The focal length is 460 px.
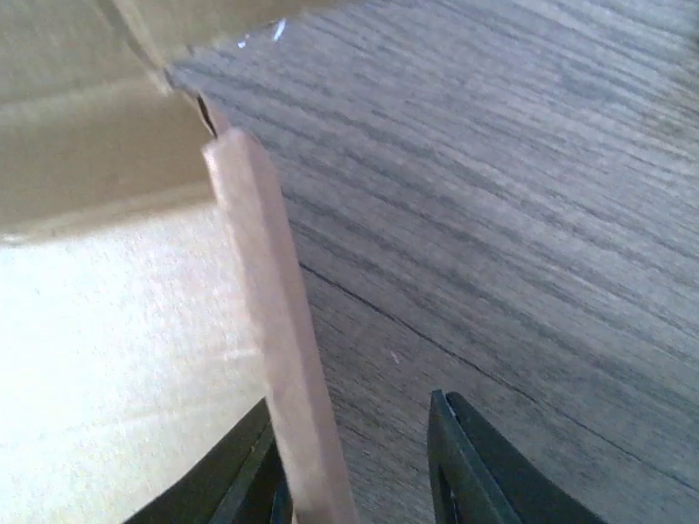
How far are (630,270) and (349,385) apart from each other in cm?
10.4

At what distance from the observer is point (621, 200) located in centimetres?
16.1

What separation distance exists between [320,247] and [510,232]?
6.8cm

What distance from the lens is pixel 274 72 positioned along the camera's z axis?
0.186 metres

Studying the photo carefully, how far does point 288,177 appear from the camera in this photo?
17.3 cm

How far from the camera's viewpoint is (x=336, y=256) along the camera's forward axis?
16.4 cm

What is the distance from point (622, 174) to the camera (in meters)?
0.164

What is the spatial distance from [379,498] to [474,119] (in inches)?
5.44

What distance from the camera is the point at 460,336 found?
0.503 ft

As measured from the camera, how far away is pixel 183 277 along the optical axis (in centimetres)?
16.6

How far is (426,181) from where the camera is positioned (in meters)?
0.169

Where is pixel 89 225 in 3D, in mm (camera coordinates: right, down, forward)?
(-99, -14, 173)

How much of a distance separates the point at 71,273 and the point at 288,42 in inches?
4.96

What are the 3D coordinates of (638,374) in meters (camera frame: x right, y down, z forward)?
(0.094, 0.036, 0.146)

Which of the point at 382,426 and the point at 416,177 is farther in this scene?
the point at 416,177

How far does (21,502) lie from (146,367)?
0.055 meters

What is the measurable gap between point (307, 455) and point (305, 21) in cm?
18.3

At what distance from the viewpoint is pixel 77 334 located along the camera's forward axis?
0.165m

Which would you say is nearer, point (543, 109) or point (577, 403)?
point (577, 403)

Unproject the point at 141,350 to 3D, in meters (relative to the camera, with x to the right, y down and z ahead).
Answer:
(-0.073, 0.031, 0.161)
